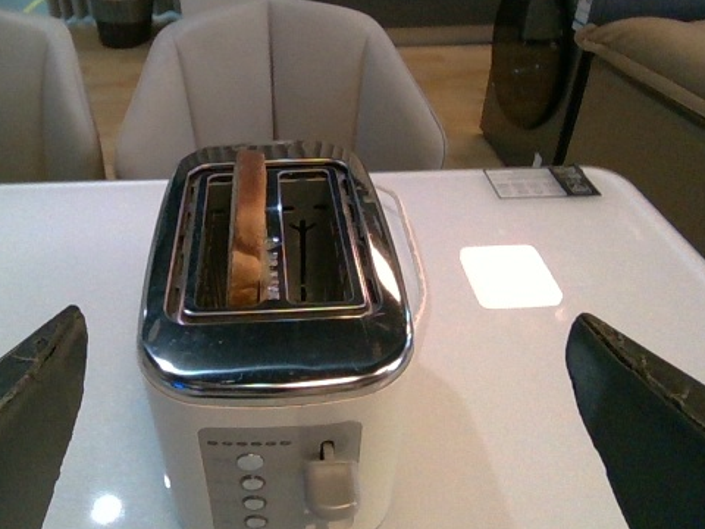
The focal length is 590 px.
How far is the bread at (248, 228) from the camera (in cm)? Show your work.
True span: about 2.2 cm
Edges: (229, 227), (265, 229)
Span in the image = sqrt((265 - 229)^2 + (229 - 227)^2) = 36 px
Distance from the camera = focal length * true span / span in the image = 590 * 2.2 / 36 = 36.1 cm
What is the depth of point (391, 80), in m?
0.900
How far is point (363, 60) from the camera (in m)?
0.918
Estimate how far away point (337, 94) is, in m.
0.935
